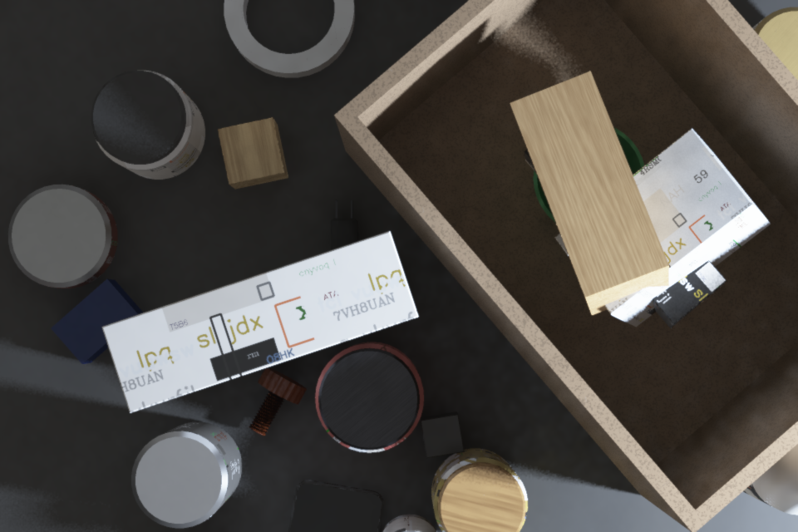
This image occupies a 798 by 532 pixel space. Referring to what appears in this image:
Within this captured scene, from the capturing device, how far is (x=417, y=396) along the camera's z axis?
113.0 centimetres

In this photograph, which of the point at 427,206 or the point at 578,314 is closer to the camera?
the point at 427,206

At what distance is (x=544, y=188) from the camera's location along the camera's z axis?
40.70 inches

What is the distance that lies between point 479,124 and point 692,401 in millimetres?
293

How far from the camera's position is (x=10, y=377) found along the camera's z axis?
4.052 ft

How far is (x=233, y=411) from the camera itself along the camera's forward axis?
1234 millimetres

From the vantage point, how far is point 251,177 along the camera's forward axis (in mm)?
1195

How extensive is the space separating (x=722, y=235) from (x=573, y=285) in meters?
0.194

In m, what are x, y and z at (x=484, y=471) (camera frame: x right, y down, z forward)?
(0.065, 0.157, 1.126)

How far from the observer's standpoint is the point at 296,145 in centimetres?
124.2

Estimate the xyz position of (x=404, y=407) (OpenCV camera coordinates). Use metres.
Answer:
(0.004, 0.109, 1.129)

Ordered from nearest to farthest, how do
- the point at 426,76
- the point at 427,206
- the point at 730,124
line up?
the point at 427,206, the point at 426,76, the point at 730,124

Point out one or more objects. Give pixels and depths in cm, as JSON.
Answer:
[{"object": "jar", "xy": [478, 494], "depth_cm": 112.6}, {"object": "can", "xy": [62, 236], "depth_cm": 120.4}]

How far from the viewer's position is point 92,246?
120.4 centimetres

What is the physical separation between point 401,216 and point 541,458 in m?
0.234

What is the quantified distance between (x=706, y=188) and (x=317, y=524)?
42.8cm

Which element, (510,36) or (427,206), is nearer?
(427,206)

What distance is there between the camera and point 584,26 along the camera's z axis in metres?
1.242
